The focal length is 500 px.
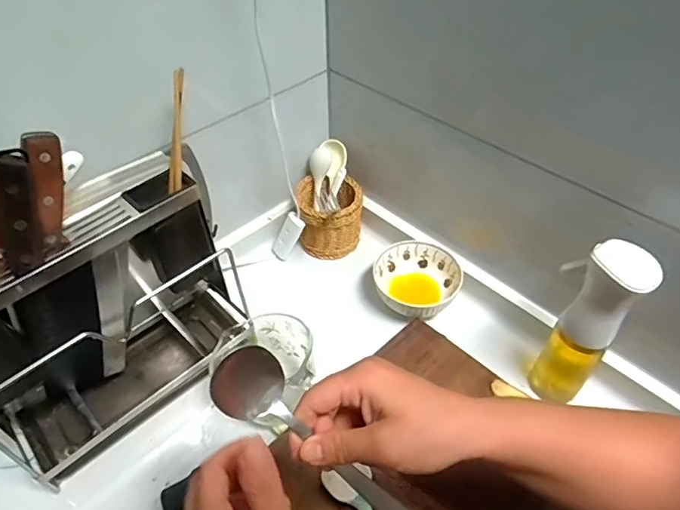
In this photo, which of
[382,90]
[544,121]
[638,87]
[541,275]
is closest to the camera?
[638,87]

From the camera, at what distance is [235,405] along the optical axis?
0.282 metres

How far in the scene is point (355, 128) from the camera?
2.504ft

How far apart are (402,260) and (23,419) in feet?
1.693

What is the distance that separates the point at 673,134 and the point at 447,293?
322mm

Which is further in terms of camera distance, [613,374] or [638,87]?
[613,374]

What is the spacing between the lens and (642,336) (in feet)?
2.099

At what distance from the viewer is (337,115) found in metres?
0.760

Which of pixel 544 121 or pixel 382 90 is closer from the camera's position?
pixel 544 121

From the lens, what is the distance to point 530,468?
11.64 inches

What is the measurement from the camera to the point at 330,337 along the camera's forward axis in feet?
2.423

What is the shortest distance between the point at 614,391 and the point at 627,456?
0.314m

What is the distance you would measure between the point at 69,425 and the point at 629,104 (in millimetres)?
664

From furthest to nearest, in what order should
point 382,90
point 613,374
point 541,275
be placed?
point 541,275 > point 382,90 > point 613,374

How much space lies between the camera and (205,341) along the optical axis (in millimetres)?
650

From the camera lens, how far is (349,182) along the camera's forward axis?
0.745 m

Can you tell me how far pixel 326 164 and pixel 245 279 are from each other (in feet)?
0.692

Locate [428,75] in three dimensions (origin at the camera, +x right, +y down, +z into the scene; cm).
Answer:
(9.5, -19.4, 54.4)

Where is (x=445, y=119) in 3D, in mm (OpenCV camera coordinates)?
(122, -157, 585)

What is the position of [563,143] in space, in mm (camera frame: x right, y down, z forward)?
(224, -112, 515)

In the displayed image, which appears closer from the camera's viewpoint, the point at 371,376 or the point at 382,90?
the point at 371,376

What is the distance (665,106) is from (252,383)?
0.389m

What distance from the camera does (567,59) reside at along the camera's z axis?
0.409 m
